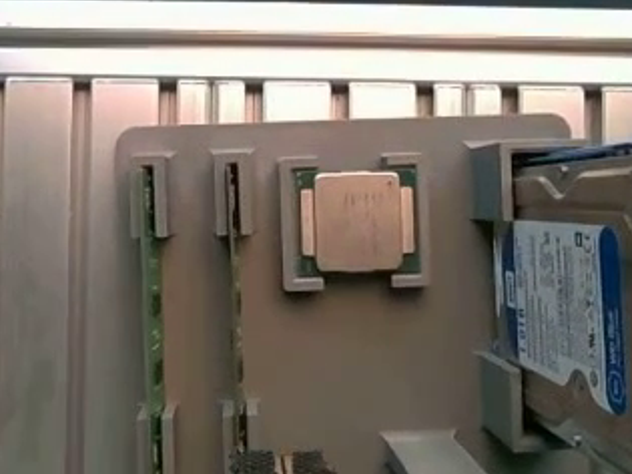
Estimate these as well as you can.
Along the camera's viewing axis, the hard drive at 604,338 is 0.265 meters out.
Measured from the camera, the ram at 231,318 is 0.356 meters away.
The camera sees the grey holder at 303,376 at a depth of 0.363 meters.
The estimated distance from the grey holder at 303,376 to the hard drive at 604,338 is 0.141 meters.
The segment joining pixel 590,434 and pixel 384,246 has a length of 0.112 meters.
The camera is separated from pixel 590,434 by 0.280 meters.
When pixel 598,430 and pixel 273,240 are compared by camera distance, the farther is pixel 273,240.
